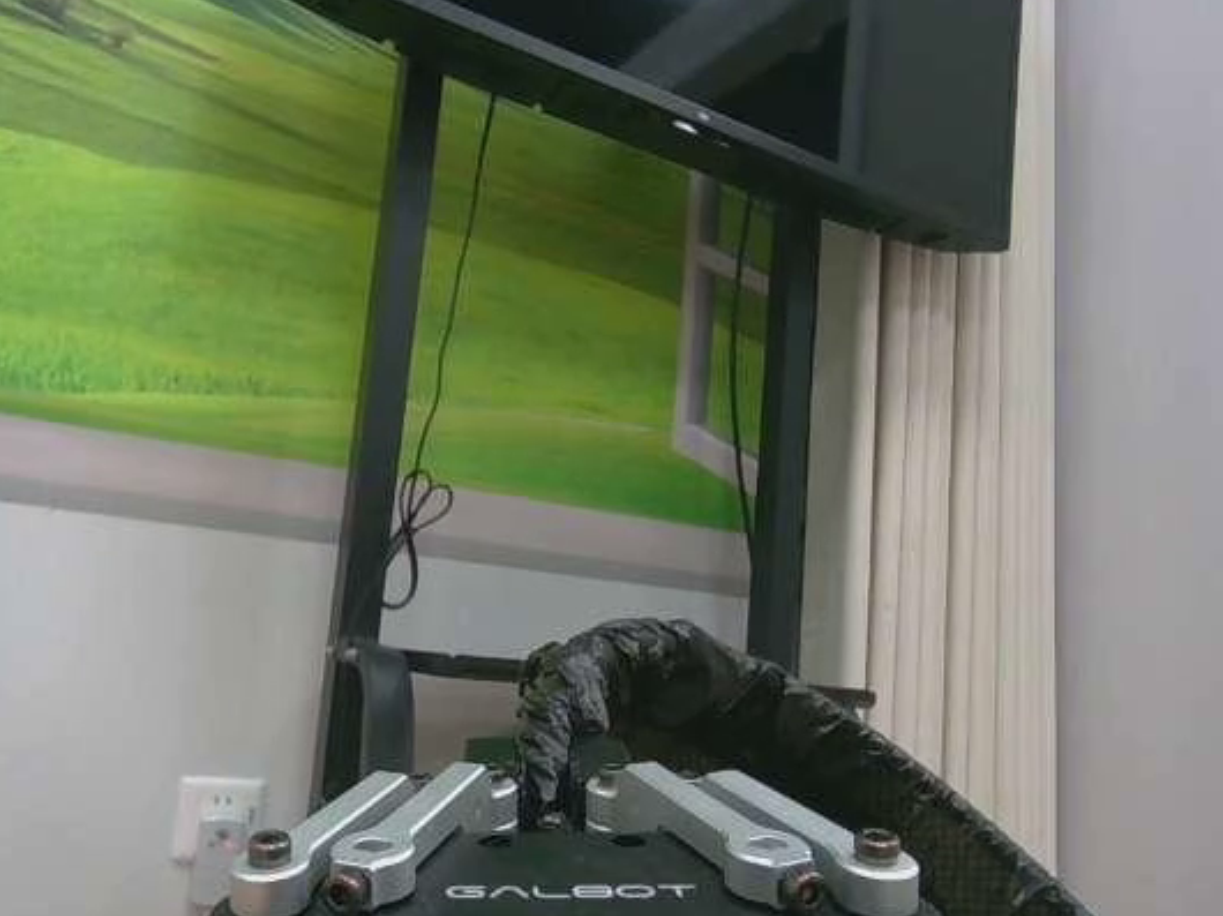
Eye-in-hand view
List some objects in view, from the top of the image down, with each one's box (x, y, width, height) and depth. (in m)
- black metal TV stand: [314, 55, 505, 748], 0.876 m
- black power cord: [383, 95, 113, 514], 1.019 m
- white wall socket: [171, 775, 94, 88], 0.921 m
- white power adapter: [189, 817, 63, 90], 0.899 m

